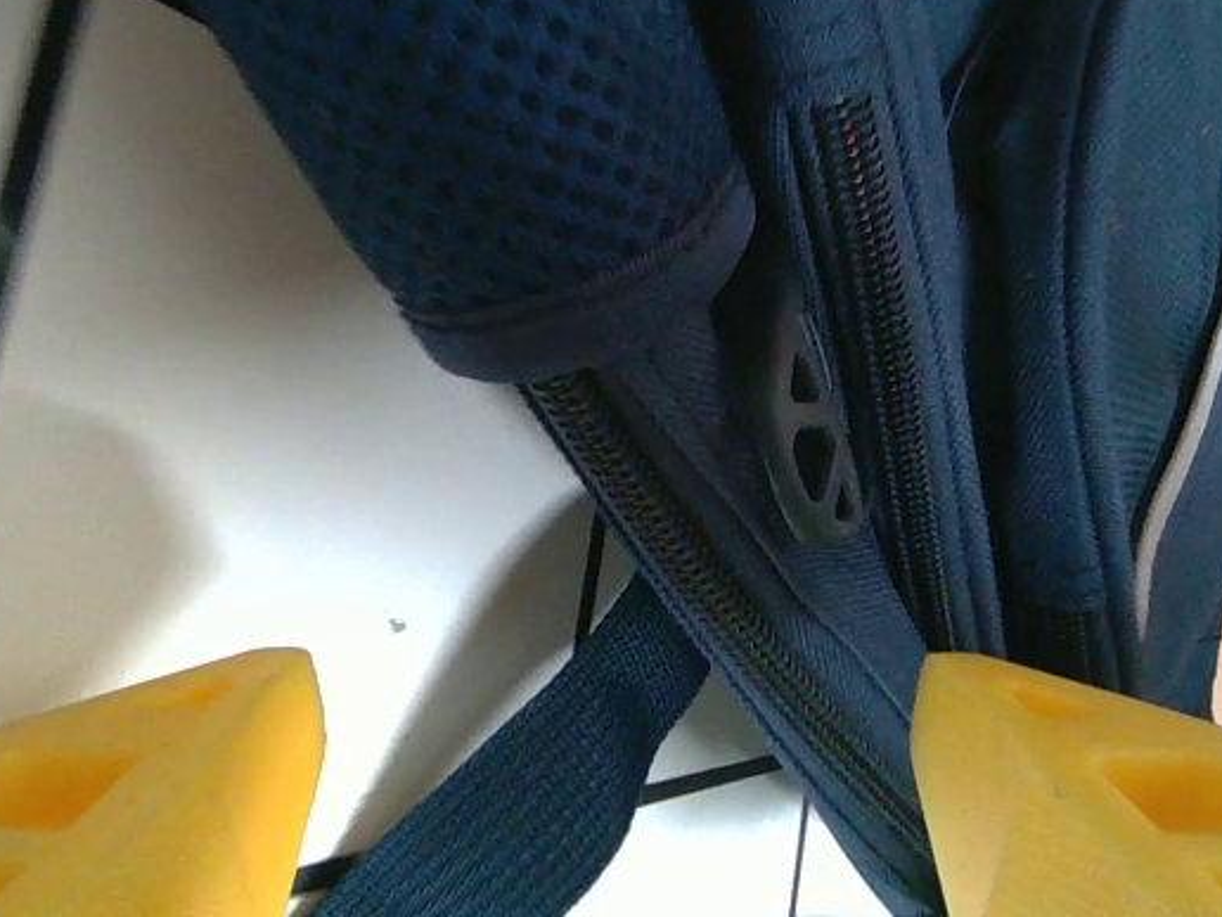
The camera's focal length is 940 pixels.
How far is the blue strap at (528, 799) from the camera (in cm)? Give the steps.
Actual size: about 2.3 cm
Edges: (478, 749), (600, 871)
Apparent size = sqrt((600 - 478)^2 + (871 - 749)^2) = 173 px
Depth = focal length * actual size / apparent size = 940 * 2.3 / 173 = 12.5 cm
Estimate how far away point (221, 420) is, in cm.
10.6
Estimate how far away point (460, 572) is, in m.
0.135
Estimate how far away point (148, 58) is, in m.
0.098
